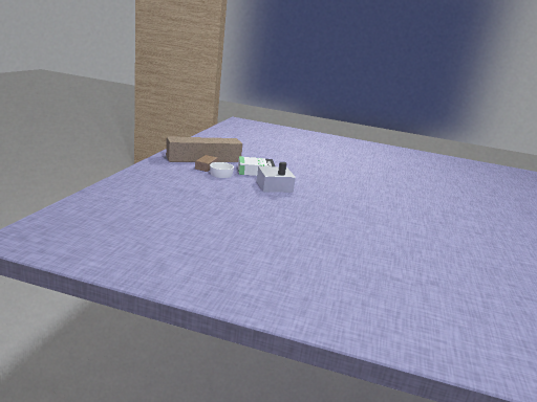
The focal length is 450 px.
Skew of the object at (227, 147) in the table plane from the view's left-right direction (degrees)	20
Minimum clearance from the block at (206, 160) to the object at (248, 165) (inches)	2
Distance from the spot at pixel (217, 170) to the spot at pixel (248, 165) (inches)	3
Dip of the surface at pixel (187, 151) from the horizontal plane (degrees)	90
